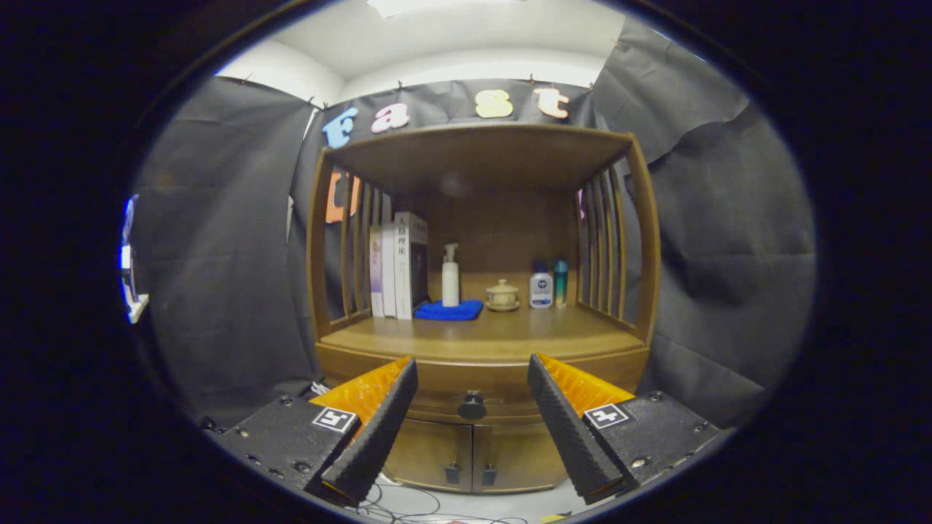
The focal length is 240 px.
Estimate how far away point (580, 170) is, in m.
0.45
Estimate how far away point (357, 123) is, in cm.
107.2
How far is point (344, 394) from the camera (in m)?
0.08
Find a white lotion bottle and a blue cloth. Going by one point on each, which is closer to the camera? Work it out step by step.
White lotion bottle: at (451, 268), depth ≈ 61.2 cm
Blue cloth: at (432, 311), depth ≈ 51.4 cm
Comparison: 51.4 < 61.2
Closer to the camera: blue cloth
